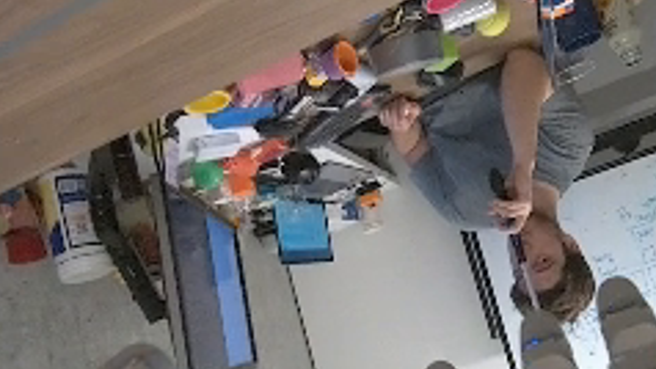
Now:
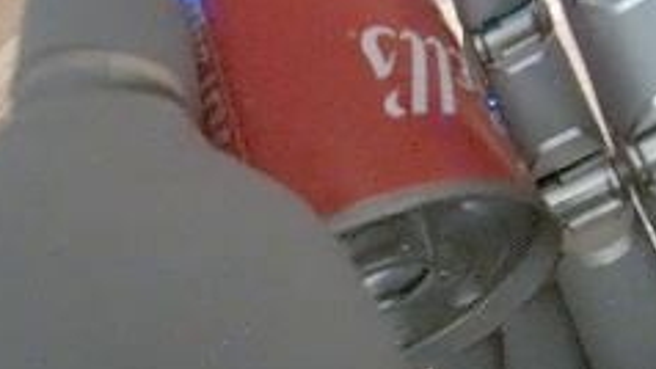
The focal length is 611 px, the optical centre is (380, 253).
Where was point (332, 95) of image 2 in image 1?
out of view
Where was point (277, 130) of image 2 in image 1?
out of view
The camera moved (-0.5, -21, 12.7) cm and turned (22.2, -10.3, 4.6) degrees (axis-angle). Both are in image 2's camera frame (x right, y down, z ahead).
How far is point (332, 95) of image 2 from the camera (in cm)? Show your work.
Same point in image 1: out of view, so can't triangulate
Depth by eye ≈ 8.5 cm
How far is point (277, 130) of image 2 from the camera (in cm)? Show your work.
Same point in image 1: out of view, so can't triangulate
Depth by eye ≈ 8.4 cm
